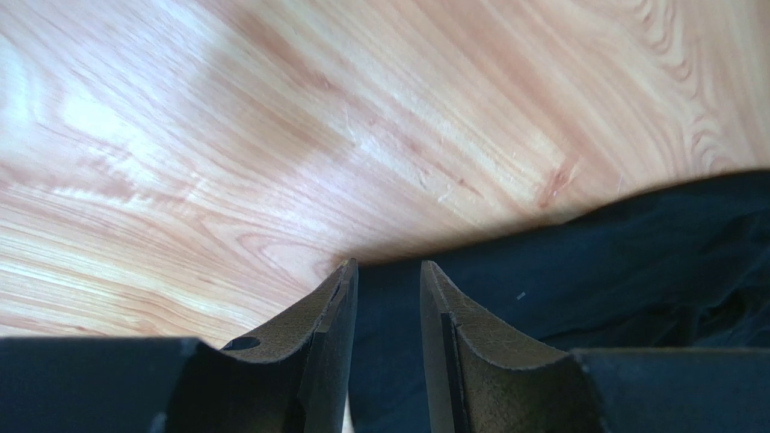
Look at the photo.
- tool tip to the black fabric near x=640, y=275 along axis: 0.090 meters
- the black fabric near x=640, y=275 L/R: Right
